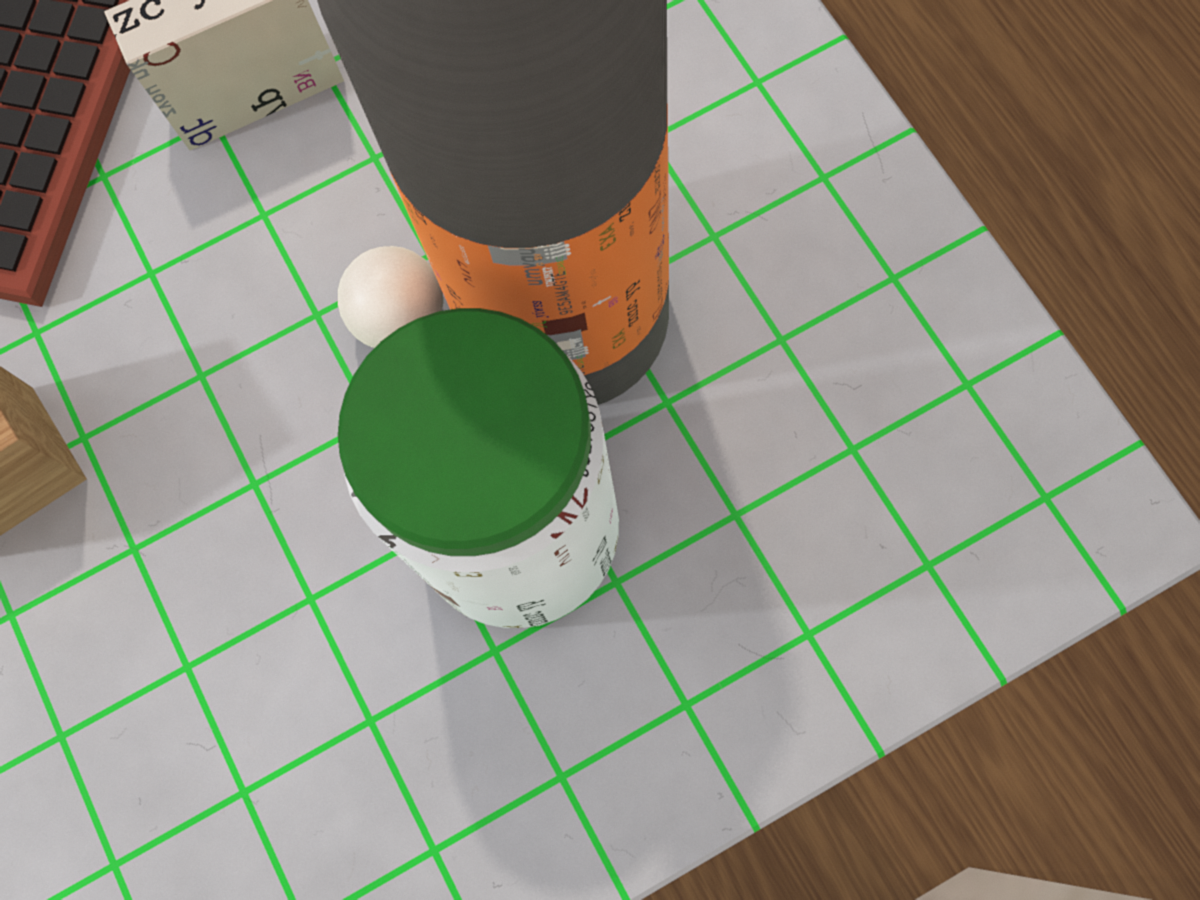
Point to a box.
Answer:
(223, 59)

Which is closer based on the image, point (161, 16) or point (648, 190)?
point (648, 190)

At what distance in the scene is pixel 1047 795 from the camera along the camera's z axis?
1.33 m

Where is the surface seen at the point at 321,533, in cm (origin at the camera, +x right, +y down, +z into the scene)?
(-11.4, 3.4, 50.8)

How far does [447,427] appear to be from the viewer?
36.6 cm

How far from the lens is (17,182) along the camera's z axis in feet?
1.78

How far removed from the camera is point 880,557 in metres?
0.49

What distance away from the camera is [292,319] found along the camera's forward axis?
1.756 feet

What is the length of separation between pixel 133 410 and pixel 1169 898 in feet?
3.96

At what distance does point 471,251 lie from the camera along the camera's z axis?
14.85 inches

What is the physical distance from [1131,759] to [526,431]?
1.19m

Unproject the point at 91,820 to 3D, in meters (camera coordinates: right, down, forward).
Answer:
(-0.196, 0.143, 0.481)

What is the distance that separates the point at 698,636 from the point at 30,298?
1.040 feet

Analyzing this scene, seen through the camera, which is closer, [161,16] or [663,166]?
[663,166]

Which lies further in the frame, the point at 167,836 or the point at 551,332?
the point at 167,836

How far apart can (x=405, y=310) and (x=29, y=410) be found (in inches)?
6.27

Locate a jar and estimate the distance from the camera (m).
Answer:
(482, 465), 0.362 m

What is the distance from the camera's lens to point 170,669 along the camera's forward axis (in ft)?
1.62

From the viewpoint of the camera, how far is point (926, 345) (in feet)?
1.69
